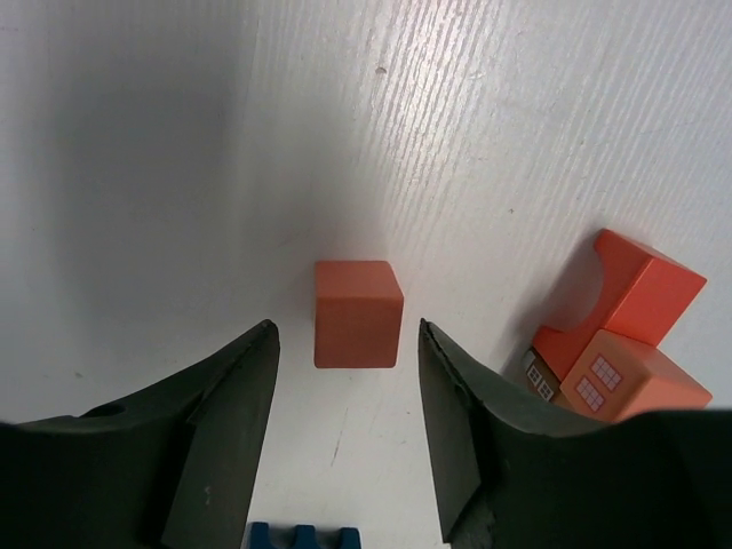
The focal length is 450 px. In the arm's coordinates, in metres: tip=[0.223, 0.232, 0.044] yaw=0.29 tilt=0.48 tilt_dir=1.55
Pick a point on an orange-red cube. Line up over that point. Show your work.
Orange-red cube: pixel (359, 297)
Where the gripper would land: (347, 331)
Error right in the image ≈ 0.005 m
Error up in the image ≈ 0.012 m
Image right, in the arm's axes = (cos(yaw), sin(yaw)) = (cos(0.29), sin(0.29)) = (0.958, 0.286)
Image up, in the arm's axes = (-sin(yaw), cos(yaw)) = (-0.286, 0.958)
Move = error right · image right + error up · image up = 0.005 · (0.958, 0.286) + 0.012 · (-0.286, 0.958) = (0.001, 0.013) m
Target = tip + move = (0.223, 0.232) + (0.001, 0.013) = (0.224, 0.245) m
Distance to move = √(0.001² + 0.013²) = 0.013 m
Lined up to begin with (within 0.02 m)? 0.013 < 0.02, so yes
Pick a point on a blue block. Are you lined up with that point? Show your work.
Blue block: pixel (260, 528)
Where the gripper would land: (347, 331)
Error right in the image ≈ -0.044 m
Error up in the image ≈ -0.140 m
Image right, in the arm's axes = (cos(yaw), sin(yaw)) = (cos(0.29), sin(0.29)) = (0.958, 0.286)
Image up, in the arm's axes = (-sin(yaw), cos(yaw)) = (-0.286, 0.958)
Move = error right · image right + error up · image up = -0.044 · (0.958, 0.286) + (-0.140) · (-0.286, 0.958) = (-0.002, -0.147) m
Target = tip + move = (0.223, 0.232) + (-0.002, -0.147) = (0.221, 0.085) m
Distance to move = √((-0.002)² + (-0.147)²) = 0.147 m
Lined up (within 0.02 m)? 0.147 ≥ 0.02, so no
